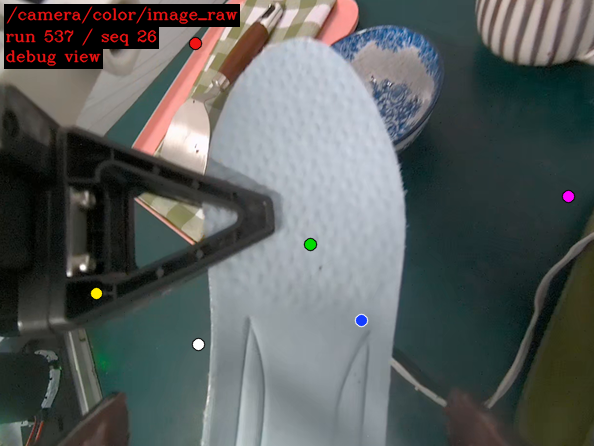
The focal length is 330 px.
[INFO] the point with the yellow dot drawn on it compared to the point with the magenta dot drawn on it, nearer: The point with the yellow dot drawn on it.
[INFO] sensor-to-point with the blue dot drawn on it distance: 126 mm.
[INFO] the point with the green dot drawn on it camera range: 130 mm.
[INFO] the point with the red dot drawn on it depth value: 518 mm.
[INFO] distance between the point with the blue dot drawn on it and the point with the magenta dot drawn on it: 212 mm.
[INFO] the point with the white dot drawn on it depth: 303 mm.
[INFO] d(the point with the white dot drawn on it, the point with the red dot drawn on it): 440 mm.
